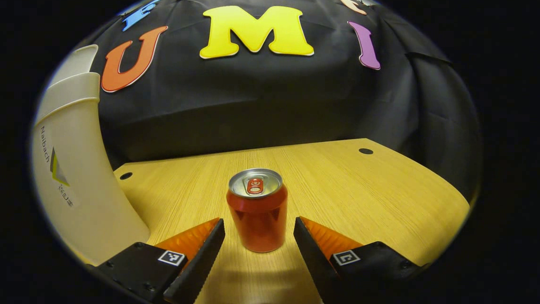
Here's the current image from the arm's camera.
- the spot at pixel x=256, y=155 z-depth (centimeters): 47
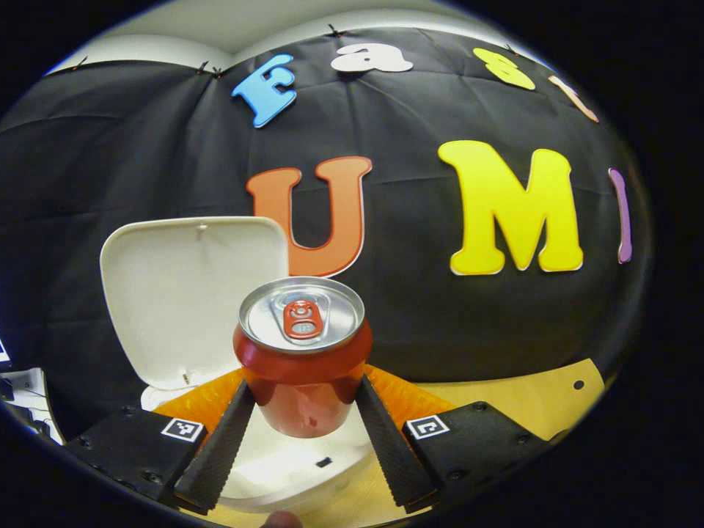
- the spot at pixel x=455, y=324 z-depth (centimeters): 44
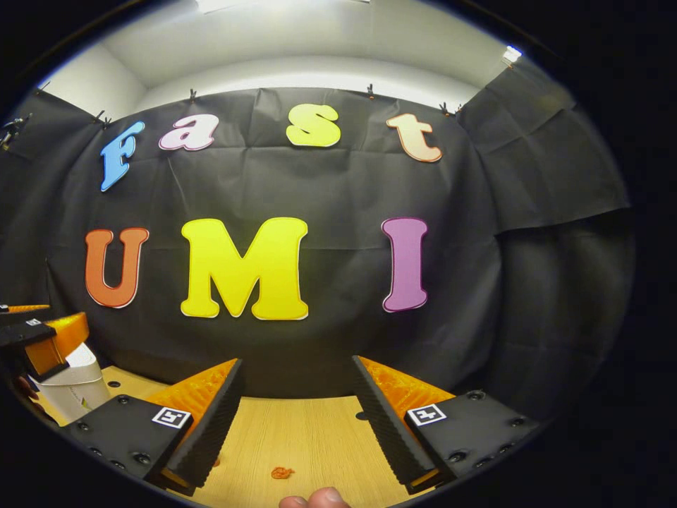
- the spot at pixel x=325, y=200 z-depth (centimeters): 64
